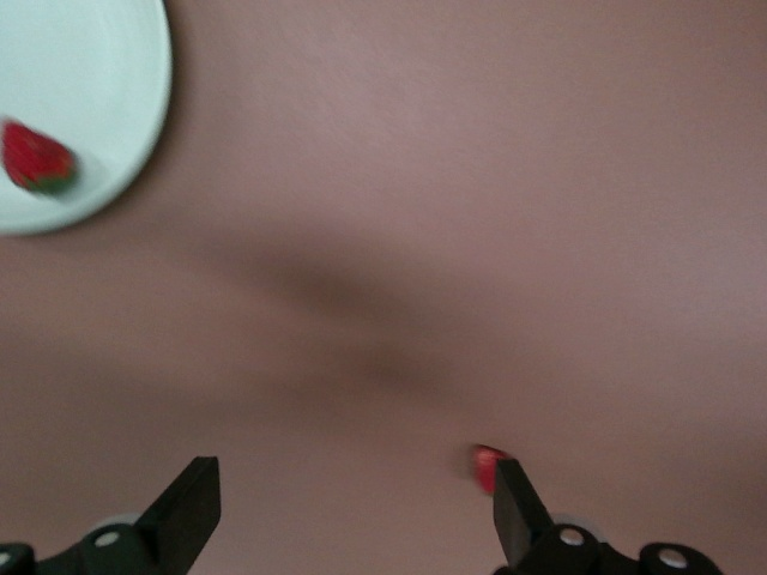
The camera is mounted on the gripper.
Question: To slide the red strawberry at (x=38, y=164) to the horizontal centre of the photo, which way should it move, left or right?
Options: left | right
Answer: right

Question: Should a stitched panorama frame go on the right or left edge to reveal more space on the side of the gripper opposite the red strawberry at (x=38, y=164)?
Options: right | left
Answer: right

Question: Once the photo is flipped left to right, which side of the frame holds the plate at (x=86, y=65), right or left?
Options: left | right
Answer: right

